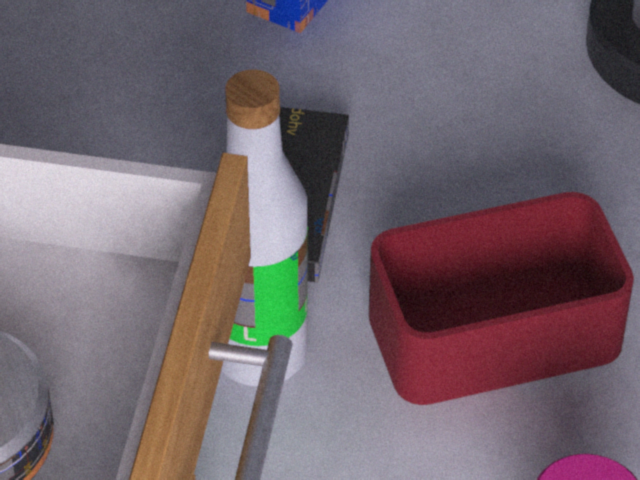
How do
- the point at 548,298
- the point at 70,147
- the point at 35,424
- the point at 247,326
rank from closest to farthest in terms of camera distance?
the point at 35,424
the point at 247,326
the point at 548,298
the point at 70,147

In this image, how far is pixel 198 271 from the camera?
961mm

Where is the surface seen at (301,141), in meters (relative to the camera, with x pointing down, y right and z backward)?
(-0.066, -0.012, -1.469)

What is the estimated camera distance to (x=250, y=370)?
4.421ft

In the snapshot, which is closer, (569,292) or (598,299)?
(598,299)

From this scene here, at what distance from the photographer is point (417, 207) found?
1.457 meters

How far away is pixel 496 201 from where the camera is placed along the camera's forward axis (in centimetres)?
146.1

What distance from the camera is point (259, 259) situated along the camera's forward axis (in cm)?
126.8

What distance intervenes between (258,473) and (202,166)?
0.573 meters

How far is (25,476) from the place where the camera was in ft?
3.162

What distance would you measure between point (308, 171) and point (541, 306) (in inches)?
7.13

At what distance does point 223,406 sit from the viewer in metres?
1.348

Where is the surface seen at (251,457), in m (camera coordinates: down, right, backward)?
(0.093, -0.029, -0.933)

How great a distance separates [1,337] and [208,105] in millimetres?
557

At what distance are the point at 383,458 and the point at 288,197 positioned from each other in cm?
18.1

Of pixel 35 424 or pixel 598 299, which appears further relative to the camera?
pixel 598 299

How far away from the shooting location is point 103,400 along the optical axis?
1004 mm
